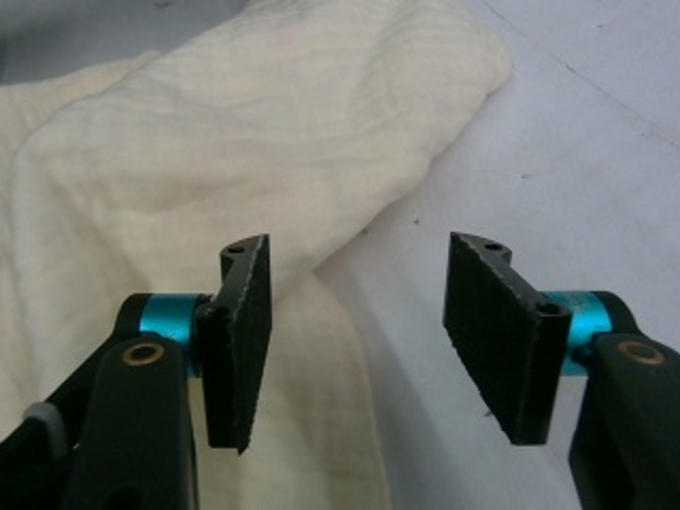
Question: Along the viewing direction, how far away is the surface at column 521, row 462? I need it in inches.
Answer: Looks like 4.5 inches.

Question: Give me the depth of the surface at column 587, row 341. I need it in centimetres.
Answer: Around 7.5 centimetres.

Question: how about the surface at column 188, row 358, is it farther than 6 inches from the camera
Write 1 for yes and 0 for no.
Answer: 0

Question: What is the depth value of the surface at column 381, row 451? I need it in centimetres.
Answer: About 12.1 centimetres.

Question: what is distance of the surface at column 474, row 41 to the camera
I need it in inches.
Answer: That's 6.7 inches.

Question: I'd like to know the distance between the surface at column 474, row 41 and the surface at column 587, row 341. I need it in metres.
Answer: roughly 0.132 metres

